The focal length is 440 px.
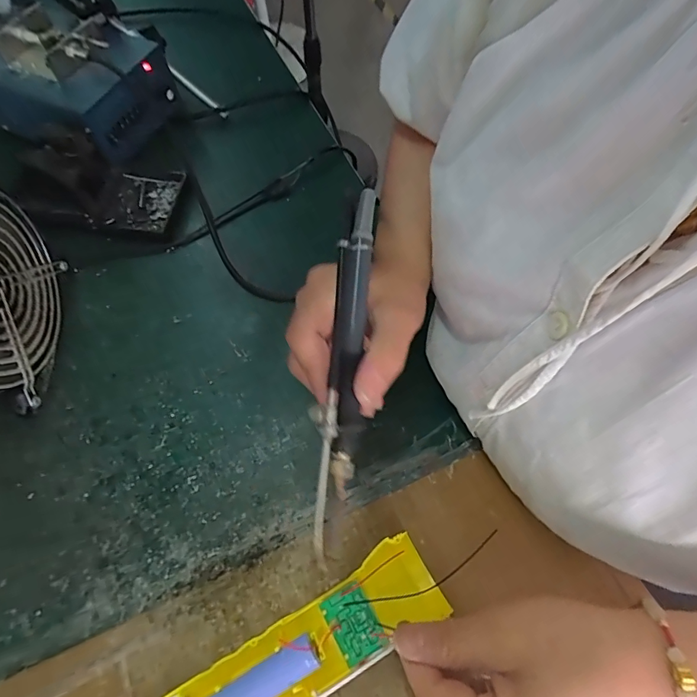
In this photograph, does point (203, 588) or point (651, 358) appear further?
point (203, 588)

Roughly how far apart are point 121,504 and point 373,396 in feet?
0.643

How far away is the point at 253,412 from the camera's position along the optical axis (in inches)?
12.99

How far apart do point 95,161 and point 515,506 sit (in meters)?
0.414

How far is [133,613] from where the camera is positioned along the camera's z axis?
267 millimetres

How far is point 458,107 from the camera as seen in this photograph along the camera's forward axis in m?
0.246

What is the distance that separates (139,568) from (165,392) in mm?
118

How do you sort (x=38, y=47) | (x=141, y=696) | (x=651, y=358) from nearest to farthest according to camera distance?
(x=651, y=358), (x=141, y=696), (x=38, y=47)

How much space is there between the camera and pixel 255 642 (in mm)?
243

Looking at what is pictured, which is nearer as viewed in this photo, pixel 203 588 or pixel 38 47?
pixel 203 588

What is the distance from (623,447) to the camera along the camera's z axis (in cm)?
19.2

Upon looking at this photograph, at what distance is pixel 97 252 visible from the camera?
1.217ft

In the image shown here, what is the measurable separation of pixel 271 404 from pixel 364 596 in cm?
14.5

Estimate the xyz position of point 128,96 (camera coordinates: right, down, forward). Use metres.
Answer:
(-0.186, -0.212, 0.373)

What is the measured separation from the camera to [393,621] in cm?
24.4

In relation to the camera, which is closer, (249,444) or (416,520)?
(416,520)

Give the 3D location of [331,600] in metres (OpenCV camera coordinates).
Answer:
(-0.010, 0.141, 0.248)

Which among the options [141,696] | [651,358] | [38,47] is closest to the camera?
[651,358]

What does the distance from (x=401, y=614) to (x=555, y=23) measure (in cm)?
29.5

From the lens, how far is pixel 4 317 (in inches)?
11.24

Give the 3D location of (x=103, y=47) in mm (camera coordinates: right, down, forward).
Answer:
(-184, -227, 334)

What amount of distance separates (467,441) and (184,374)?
21.7 centimetres

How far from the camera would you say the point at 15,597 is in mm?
272
